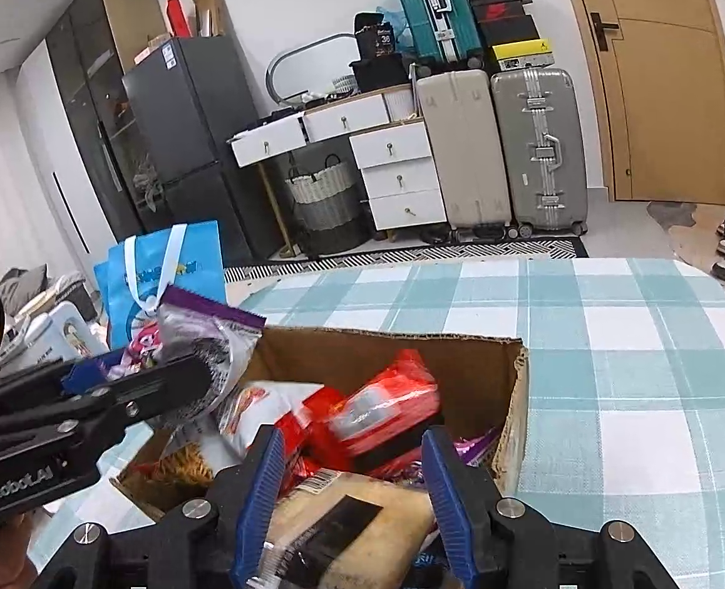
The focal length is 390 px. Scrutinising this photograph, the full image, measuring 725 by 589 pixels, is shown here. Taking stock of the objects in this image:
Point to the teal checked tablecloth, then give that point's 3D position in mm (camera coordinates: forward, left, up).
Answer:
(648,397), at (261, -253, -81)

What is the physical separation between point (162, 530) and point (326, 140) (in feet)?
8.14

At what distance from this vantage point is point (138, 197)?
2.75 meters

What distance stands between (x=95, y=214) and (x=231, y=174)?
1.58 metres

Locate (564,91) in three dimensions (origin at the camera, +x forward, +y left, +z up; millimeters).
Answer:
(1469, -954, 999)

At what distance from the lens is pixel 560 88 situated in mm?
1470

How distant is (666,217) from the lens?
1.75 m

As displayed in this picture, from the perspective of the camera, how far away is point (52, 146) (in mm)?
2587

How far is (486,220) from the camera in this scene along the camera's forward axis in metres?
2.01

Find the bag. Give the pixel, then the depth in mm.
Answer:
(210, 341), 191 mm

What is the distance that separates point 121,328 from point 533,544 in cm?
76.1

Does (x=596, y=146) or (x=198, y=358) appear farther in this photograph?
(x=596, y=146)

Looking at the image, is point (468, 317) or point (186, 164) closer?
point (468, 317)

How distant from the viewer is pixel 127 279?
632 mm

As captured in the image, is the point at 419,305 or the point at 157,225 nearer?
the point at 419,305

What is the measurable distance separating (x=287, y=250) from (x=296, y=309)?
212.0 cm

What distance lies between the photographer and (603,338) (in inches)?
13.62

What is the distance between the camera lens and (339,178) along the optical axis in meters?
2.30

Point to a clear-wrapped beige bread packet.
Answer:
[354,541]

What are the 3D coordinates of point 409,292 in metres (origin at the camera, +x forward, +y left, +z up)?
(0.537, -0.065, 0.003)
